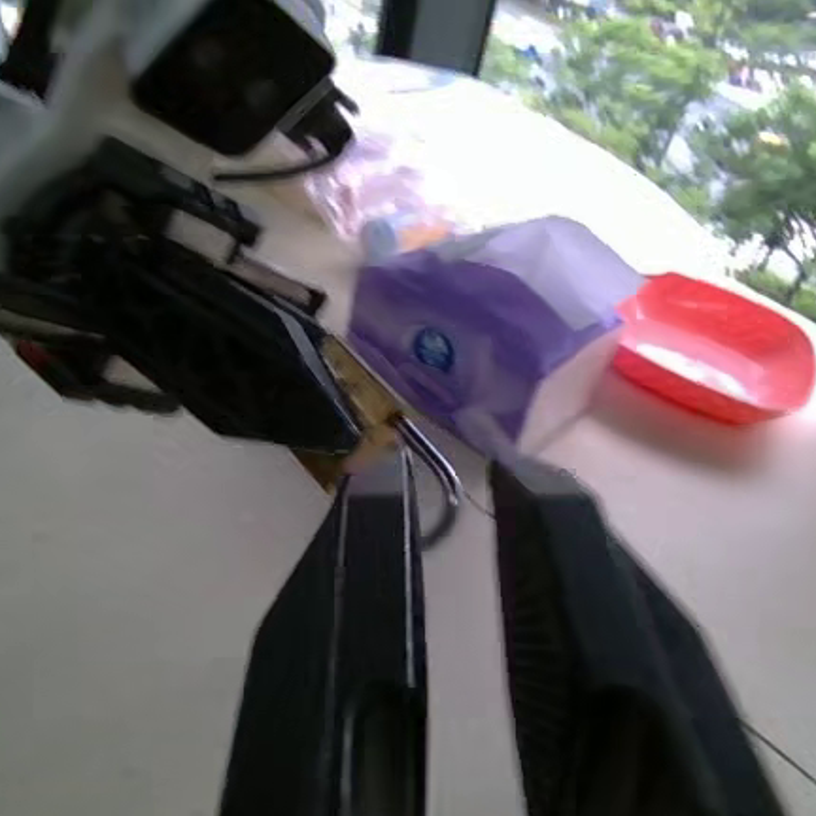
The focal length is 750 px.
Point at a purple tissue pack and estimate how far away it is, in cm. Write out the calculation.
Location: (490, 327)
Opposite edges: (425, 415), (552, 218)
Apparent span = √((552 - 425)² + (415 - 218)²) = 234 px
Actual span ≈ 12.2 cm
Distance from the camera = focal length × actual span / apparent span = 750 × 12.2 / 234 = 39.1 cm
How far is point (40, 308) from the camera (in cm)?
17.1
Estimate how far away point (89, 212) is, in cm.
17.8
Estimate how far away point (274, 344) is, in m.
0.163
